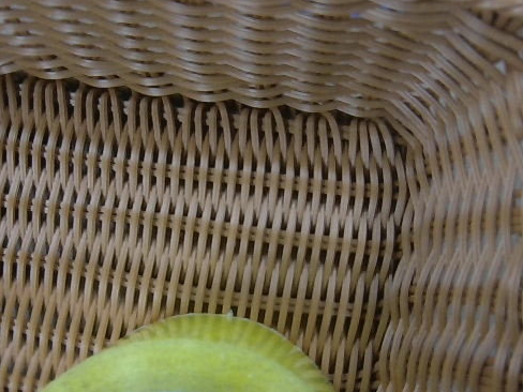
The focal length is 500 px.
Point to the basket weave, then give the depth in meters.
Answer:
[233, 198], 0.186 meters

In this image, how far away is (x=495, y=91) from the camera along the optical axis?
0.15m

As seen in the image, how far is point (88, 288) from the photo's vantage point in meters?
0.18

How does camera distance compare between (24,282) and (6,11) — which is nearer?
(6,11)

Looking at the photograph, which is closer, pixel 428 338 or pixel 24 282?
pixel 428 338

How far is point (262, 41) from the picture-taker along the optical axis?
159 mm

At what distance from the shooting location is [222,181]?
7.34 inches

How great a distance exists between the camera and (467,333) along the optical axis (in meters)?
0.15

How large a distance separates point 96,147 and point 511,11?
142 mm

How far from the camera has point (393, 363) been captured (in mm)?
171

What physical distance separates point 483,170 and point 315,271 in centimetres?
6.6

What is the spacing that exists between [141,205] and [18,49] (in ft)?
0.23

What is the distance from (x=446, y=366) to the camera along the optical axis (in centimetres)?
15.2

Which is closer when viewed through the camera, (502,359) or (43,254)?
(502,359)

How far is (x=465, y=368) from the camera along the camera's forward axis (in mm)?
146

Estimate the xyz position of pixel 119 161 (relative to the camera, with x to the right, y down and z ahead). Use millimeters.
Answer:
(-53, -13, 187)

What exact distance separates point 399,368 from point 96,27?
153 millimetres

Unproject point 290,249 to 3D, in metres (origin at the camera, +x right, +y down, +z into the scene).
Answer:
(0.011, 0.019, 0.181)
